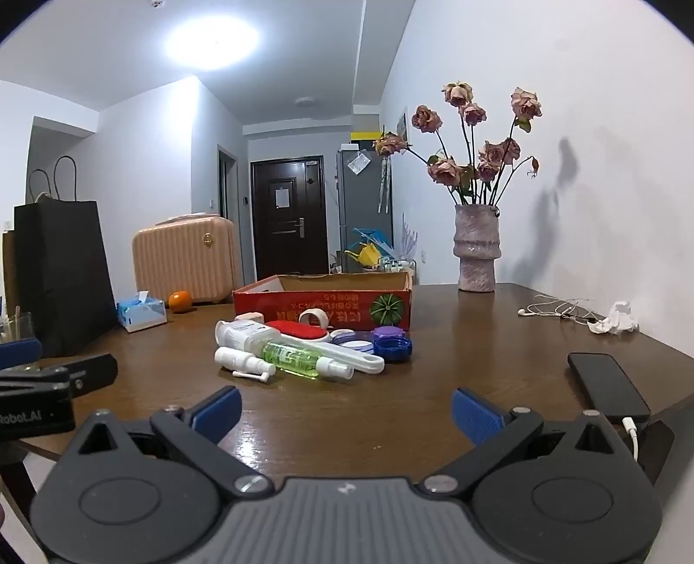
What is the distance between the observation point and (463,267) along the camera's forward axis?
2.712 ft

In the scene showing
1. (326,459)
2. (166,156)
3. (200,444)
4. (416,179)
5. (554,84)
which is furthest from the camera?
(166,156)

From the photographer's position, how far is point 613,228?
480 mm

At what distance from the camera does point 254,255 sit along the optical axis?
16.039 ft

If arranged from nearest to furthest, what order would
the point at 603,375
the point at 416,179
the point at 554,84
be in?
the point at 603,375
the point at 554,84
the point at 416,179

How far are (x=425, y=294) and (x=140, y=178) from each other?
3.12m

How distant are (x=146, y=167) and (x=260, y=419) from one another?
10.842ft

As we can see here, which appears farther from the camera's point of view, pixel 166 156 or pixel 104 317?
pixel 166 156

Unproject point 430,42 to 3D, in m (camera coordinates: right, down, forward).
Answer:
(0.470, -1.558, 1.321)

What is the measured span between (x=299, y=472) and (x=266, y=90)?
406.8cm

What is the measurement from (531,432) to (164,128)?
139.09 inches

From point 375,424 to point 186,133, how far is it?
3256mm

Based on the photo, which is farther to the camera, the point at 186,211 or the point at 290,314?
the point at 186,211

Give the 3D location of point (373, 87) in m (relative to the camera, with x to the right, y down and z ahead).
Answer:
(0.271, -2.459, 2.886)

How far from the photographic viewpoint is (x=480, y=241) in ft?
2.50

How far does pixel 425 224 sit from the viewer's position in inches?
81.06

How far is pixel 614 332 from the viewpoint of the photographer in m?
0.43

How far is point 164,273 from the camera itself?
30.29 inches

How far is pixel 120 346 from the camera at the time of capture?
1.617 feet

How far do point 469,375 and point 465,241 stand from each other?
1.729 feet

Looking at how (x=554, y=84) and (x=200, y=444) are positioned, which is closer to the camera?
(x=200, y=444)

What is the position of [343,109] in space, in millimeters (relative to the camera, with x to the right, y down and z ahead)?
(-71, -2832, 3841)

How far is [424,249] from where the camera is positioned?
2103 millimetres
